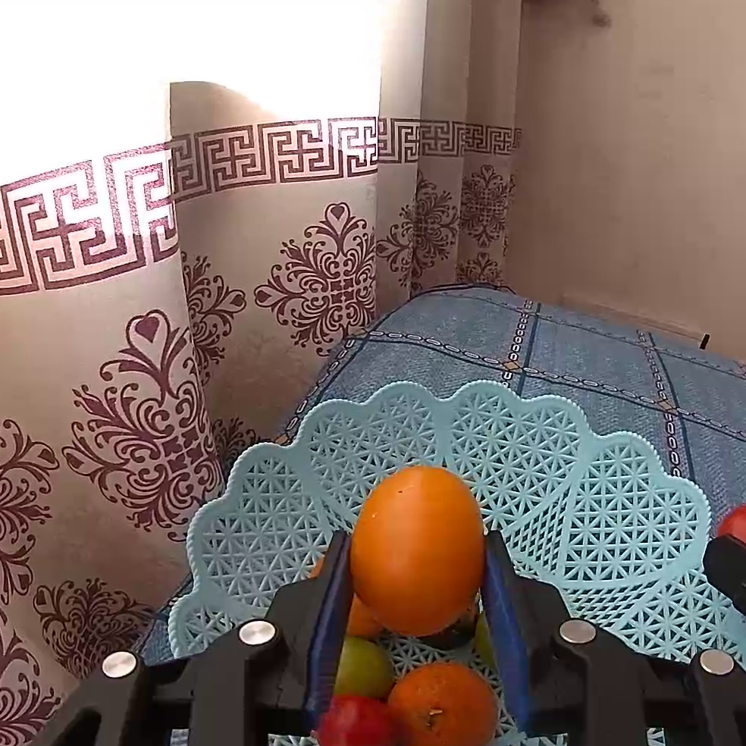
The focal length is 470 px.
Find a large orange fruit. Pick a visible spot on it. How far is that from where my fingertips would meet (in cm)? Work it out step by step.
Where the fingertips would meet: at (412, 551), depth: about 13.1 cm
Large orange fruit: at (417, 535), depth: about 10.5 cm
Forward = object depth - fingertip depth = 10.5 - 13.1 = -2.6 cm
Right of the fingertips: about 0.1 cm
Down from the fingertips: about -1.1 cm
Straight-line distance = sqrt(forward^2 + right^2 + down^2) = sqrt((-2.6)^2 + 0.1^2 + (-1.1)^2) = 2.8 cm
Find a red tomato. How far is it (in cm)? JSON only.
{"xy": [358, 734], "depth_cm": 12.0}
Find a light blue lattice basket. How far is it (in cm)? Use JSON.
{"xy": [590, 515], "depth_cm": 21.6}
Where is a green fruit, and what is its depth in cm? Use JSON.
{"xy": [366, 672], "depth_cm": 14.5}
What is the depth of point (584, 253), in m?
1.068
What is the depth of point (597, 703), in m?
0.057
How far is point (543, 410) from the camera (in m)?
0.228
